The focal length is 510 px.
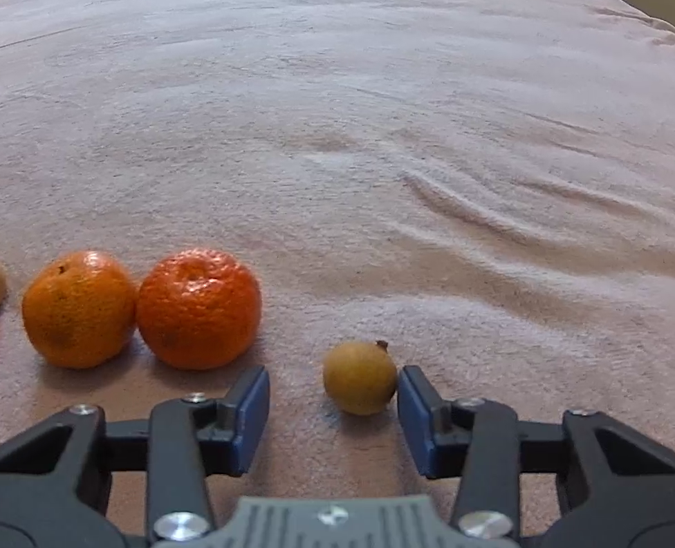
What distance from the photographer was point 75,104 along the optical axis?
0.354m

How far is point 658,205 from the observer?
0.907ft

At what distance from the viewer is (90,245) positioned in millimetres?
235

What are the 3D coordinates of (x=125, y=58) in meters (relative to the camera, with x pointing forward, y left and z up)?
(0.420, 0.196, 0.197)

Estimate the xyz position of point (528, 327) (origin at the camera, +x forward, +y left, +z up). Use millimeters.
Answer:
(207, -80, -23)

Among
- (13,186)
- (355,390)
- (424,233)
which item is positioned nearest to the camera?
(355,390)

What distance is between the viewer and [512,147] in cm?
31.2

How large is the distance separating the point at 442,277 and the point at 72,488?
18.5cm

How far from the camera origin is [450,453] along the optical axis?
0.315 ft

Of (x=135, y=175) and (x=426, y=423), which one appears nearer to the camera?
(x=426, y=423)

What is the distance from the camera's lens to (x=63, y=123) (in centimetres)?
33.1

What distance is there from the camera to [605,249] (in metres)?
0.244

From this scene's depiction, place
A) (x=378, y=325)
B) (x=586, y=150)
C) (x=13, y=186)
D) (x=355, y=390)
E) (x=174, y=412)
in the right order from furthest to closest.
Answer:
(x=586, y=150) → (x=13, y=186) → (x=378, y=325) → (x=355, y=390) → (x=174, y=412)

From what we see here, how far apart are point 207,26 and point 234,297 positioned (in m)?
0.413

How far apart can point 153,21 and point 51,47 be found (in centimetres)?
11.9

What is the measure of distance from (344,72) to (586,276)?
0.252m

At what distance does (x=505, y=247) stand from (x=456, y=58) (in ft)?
0.854

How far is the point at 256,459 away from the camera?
0.163 m

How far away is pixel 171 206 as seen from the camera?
10.14 inches

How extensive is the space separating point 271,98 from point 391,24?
223mm

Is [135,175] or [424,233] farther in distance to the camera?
[135,175]

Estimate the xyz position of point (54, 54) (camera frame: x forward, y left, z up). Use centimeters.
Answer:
(44.4, 29.4, 22.4)
